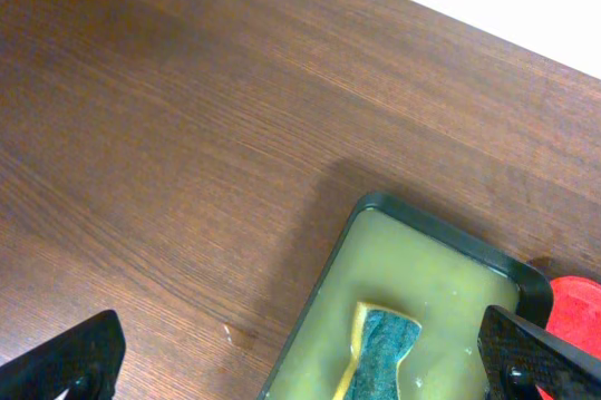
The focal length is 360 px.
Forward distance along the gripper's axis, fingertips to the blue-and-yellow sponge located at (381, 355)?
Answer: 6.1 inches more.
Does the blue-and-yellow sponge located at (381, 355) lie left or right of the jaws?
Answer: My answer: right.
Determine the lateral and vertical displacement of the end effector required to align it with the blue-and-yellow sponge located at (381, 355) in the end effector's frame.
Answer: Move the gripper 2.7 inches to the right and 7.5 inches down.
